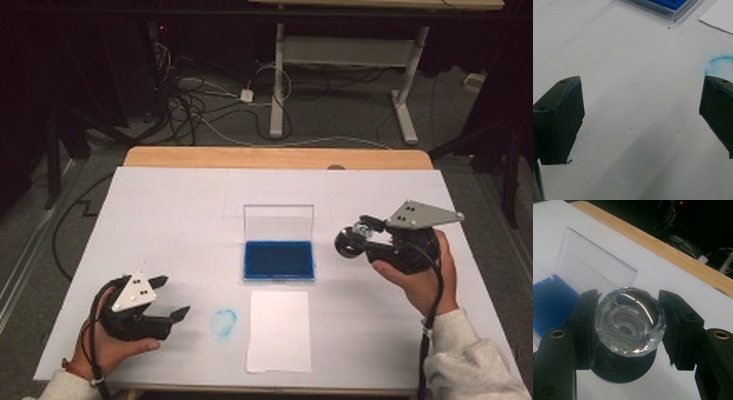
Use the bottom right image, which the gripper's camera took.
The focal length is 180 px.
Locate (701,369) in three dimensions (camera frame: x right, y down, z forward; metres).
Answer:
(0.028, 0.028, 0.076)

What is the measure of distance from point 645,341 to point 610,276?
0.567 ft

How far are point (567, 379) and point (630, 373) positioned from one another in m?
0.06

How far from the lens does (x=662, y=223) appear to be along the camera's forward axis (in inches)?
72.44

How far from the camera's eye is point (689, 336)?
0.08 metres

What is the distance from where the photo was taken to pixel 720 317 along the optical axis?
324 millimetres

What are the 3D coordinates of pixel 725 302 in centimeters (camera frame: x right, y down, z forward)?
(16.9, 0.5, 35.4)

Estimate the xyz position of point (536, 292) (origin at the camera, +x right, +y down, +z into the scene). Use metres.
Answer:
(-0.149, -0.011, 0.265)

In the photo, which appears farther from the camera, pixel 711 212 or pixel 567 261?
pixel 711 212

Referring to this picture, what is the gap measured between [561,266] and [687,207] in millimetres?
1845

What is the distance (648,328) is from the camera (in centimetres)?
8.9

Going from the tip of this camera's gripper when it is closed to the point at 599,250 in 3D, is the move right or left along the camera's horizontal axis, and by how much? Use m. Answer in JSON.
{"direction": "left", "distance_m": 0.043}

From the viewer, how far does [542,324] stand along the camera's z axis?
23.1 centimetres

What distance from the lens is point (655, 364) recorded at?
0.24 metres

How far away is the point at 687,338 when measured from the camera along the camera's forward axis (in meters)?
0.08

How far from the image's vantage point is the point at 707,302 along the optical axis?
0.34 metres

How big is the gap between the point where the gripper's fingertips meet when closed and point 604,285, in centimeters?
15.3

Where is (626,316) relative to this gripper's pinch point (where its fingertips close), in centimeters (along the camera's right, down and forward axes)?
(0.0, 0.0, -2.2)

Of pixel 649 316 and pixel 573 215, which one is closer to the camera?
pixel 649 316

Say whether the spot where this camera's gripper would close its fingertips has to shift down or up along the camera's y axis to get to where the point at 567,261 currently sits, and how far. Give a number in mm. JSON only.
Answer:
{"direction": "up", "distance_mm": 72}

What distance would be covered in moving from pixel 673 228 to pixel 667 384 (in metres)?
1.94

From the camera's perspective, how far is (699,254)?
70.92 inches

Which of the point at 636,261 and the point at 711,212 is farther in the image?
the point at 711,212

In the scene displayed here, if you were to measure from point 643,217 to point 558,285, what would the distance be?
1.45 m

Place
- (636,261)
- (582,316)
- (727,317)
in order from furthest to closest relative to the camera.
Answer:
(636,261) → (727,317) → (582,316)

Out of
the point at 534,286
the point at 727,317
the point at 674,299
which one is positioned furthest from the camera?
the point at 727,317

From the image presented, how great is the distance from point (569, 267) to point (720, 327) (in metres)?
0.27
